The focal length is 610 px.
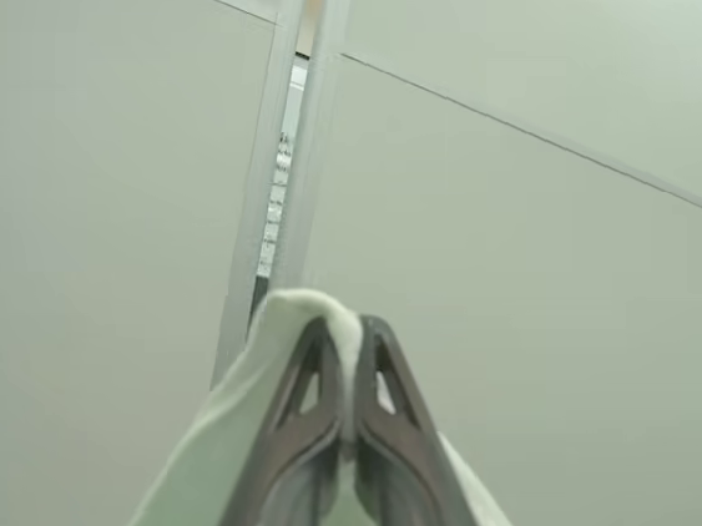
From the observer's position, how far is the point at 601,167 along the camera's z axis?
0.932 metres

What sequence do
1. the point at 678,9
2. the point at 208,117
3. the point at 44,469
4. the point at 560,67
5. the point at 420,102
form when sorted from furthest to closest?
1. the point at 678,9
2. the point at 560,67
3. the point at 420,102
4. the point at 208,117
5. the point at 44,469

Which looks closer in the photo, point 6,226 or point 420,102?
point 6,226

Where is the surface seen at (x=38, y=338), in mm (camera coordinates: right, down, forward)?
(-309, 74, 583)

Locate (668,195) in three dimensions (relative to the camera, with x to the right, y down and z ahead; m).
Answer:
(0.509, -0.109, 0.998)

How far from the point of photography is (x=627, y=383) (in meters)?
0.935

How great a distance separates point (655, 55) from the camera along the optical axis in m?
0.993

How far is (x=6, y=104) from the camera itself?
0.586 metres

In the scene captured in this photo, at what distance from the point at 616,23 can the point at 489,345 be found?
21.31 inches

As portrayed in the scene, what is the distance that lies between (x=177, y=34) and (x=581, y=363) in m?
0.697

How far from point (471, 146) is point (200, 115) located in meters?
0.361

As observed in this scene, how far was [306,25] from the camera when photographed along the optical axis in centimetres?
73.6

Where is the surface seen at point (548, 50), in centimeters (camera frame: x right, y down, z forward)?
(28.0, -30.2, 89.3)

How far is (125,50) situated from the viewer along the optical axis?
64.1cm

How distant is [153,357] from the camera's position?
631 millimetres

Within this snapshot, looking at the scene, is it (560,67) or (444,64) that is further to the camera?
(560,67)

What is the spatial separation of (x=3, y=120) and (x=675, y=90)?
97.1 cm

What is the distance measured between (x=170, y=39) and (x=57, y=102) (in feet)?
0.458

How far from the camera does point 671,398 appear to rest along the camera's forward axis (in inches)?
38.47

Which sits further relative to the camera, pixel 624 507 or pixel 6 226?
pixel 624 507

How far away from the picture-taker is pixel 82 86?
2.031ft

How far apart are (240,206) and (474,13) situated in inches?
16.65

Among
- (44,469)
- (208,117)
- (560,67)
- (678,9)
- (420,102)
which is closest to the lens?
(44,469)
